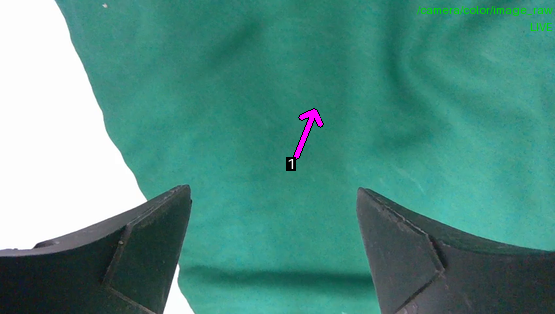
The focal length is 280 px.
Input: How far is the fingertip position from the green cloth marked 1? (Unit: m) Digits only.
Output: 0.06
